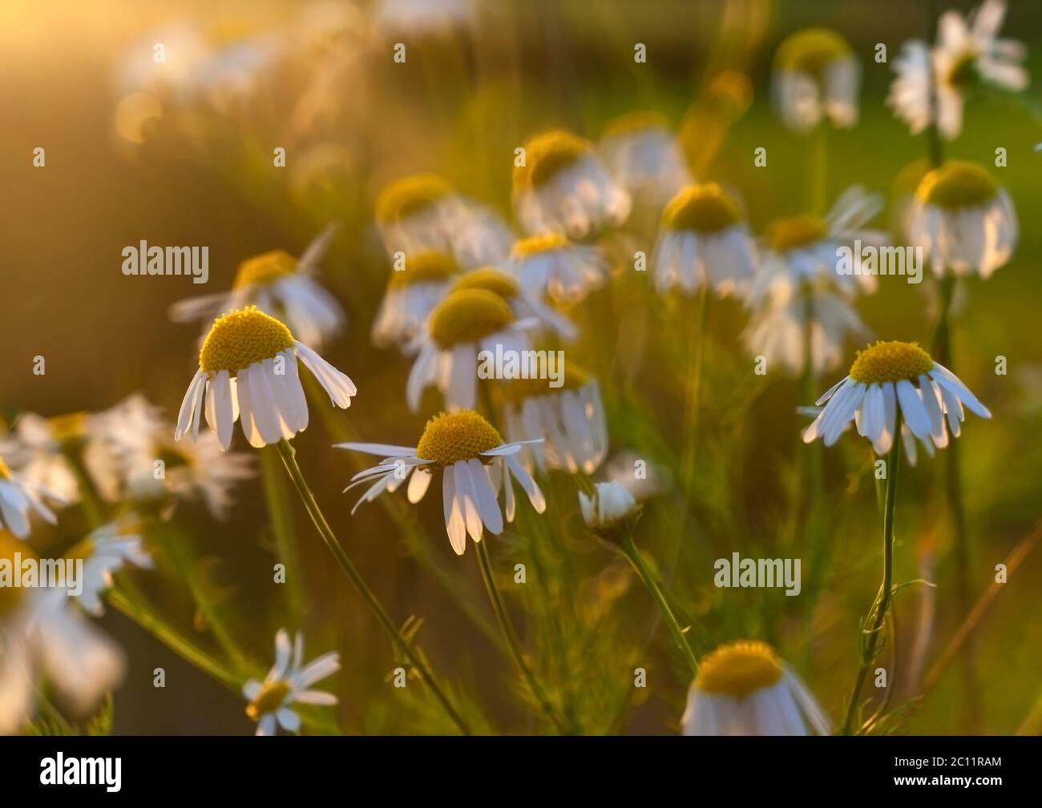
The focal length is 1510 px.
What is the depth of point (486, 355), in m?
0.155
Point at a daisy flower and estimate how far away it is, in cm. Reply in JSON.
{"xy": [459, 472], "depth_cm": 13.5}
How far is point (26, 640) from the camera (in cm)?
15.5
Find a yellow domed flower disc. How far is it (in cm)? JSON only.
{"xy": [243, 340], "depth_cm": 13.6}
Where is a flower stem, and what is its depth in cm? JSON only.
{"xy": [886, 586], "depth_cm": 12.7}
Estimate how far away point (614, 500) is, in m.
0.137
